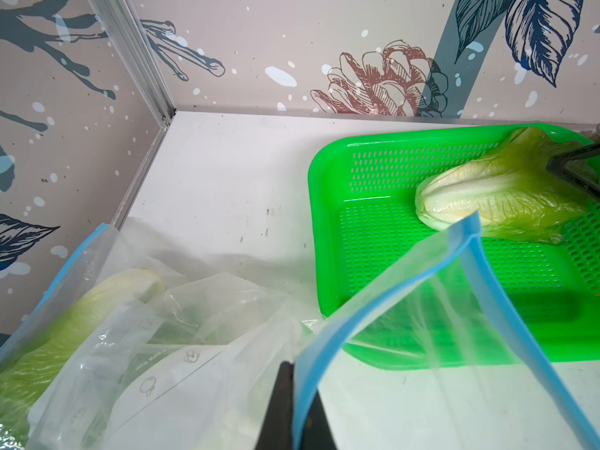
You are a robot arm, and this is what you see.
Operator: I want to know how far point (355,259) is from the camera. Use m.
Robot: 0.38m.
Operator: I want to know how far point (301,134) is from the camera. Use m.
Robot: 0.51m.
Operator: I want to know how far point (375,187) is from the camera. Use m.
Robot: 0.42m.
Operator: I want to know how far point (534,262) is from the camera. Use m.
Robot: 0.38m.
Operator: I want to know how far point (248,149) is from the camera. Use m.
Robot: 0.49m.
